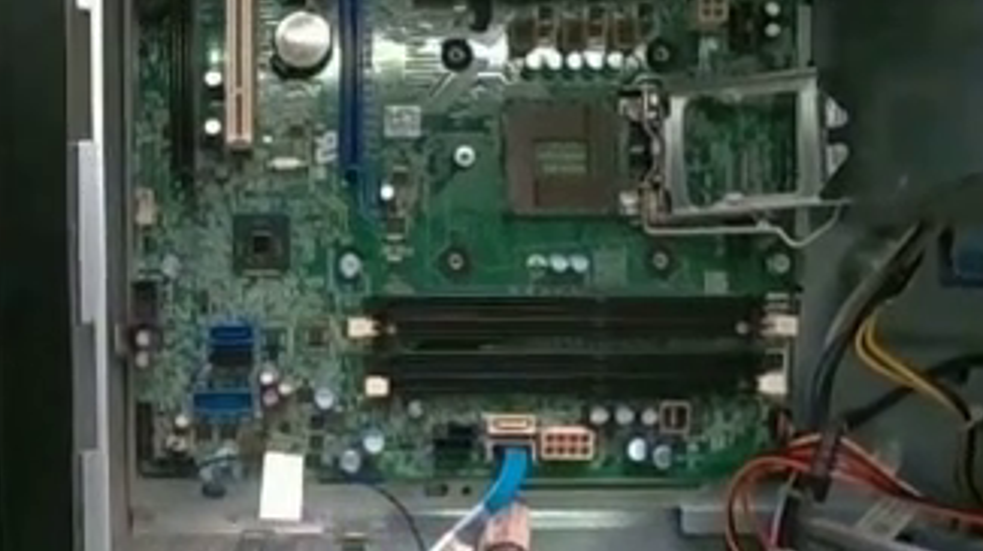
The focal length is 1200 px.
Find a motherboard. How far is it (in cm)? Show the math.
Position in the image: (476, 110)
Endpoints: (131, 149), (824, 149)
Span in the image = 824 - 131 = 693 px
True span ≈ 24.6 cm
Depth = focal length × true span / span in the image = 1200 × 24.6 / 693 = 42.6 cm
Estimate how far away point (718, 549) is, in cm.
45.5
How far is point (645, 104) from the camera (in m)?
0.433
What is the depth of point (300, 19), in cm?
43.0
